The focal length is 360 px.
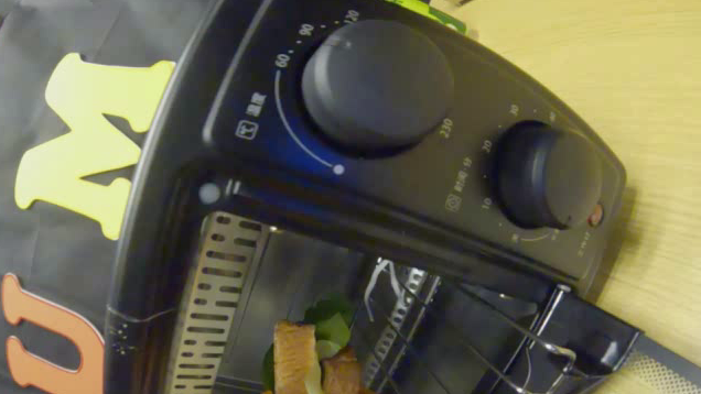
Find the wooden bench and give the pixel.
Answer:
(700, 126)

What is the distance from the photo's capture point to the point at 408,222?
0.091 metres

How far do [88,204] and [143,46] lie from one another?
0.346 meters

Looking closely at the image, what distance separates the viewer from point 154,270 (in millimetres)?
80

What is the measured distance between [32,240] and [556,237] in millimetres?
739

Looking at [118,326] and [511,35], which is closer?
[118,326]

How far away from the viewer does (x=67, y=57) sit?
48.5 centimetres

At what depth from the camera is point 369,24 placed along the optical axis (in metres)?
0.072

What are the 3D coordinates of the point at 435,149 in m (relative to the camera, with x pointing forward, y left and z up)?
(0.089, -0.022, 0.015)

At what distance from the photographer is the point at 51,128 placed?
1.566 feet

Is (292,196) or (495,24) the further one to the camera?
(495,24)

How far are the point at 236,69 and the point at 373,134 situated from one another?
0.119 feet

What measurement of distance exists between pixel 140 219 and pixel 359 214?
0.179ft

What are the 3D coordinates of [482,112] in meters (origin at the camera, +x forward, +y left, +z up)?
(0.093, -0.037, 0.028)

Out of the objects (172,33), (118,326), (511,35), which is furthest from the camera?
(172,33)

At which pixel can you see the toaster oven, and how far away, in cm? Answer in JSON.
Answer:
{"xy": [215, 182], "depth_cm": 8.1}

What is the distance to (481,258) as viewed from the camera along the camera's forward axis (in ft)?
0.330

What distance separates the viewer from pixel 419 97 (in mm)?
75

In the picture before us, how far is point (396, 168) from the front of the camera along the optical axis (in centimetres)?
8.7
